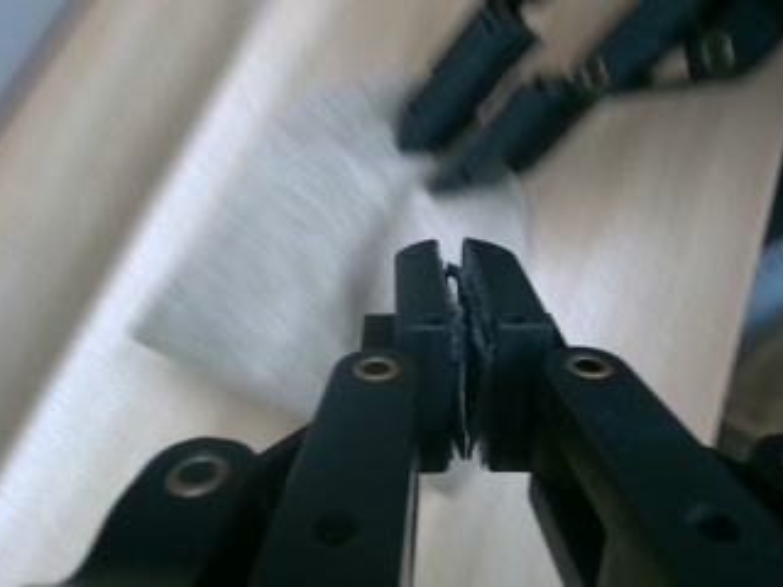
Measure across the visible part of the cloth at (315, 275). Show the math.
Physical size ≈ 8.1 cm
Opposite edges: (215, 378), (431, 157)
Apparent size = √((431 - 215)² + (378 - 157)²) = 309 px
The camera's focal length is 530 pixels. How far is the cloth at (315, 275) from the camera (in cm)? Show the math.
Distance = focal length · physical size / apparent size = 530 · 8.1 / 309 = 13.9 cm
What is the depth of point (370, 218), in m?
0.144
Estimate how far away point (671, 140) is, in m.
0.172
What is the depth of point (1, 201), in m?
0.133
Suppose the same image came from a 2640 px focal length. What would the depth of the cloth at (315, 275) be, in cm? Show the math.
Distance = focal length · physical size / apparent size = 2640 · 8.1 / 309 = 69.2 cm
